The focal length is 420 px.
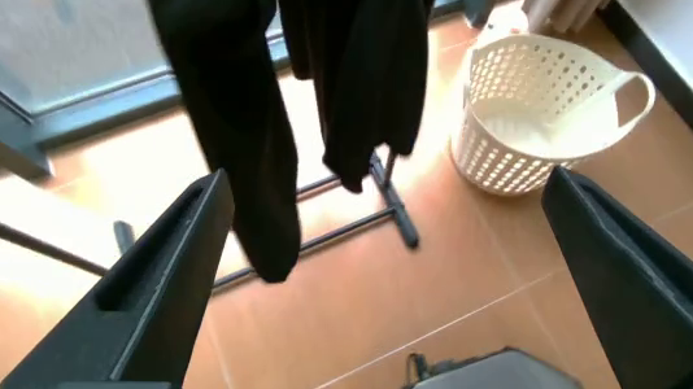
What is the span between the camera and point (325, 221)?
1.251m

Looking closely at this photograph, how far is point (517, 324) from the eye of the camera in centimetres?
113.4

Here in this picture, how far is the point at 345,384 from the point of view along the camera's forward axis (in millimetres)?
1042

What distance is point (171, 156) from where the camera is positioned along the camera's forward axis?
1.321 m

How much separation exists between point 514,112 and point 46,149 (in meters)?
1.458

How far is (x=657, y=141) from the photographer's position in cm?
136.7

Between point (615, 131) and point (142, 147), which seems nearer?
point (615, 131)

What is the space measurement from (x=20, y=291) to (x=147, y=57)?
749mm

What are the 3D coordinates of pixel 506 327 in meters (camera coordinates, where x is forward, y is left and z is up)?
(1.132, -0.439, -0.364)

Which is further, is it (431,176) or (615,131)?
(431,176)

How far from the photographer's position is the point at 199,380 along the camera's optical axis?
1052mm

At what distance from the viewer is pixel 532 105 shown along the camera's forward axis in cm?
128.6

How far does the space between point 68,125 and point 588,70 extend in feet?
4.910

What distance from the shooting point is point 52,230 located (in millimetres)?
1228

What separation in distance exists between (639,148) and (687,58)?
0.315 metres

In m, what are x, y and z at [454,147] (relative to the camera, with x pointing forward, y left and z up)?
(1.254, -0.324, 0.141)

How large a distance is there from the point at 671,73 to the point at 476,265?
3.155 ft

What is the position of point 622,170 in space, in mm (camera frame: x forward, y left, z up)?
(1327, -891, 78)

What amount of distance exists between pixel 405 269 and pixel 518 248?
0.339 metres

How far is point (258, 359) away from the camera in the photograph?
1.076 m

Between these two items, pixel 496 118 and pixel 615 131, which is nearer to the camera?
pixel 615 131
